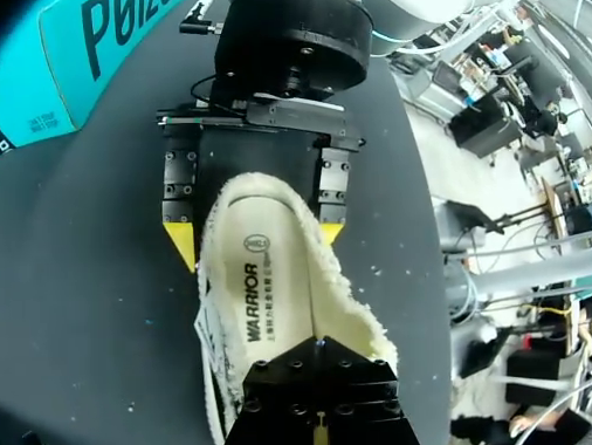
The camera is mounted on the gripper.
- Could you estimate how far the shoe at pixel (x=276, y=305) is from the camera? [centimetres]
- About 15.4cm.
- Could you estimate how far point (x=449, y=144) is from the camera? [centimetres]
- About 175.9cm.
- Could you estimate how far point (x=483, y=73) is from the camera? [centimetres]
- About 138.8cm.
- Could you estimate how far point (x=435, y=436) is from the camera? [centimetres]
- About 18.1cm.
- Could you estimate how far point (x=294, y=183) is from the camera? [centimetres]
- About 22.5cm.
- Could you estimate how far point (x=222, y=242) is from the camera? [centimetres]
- About 15.6cm.
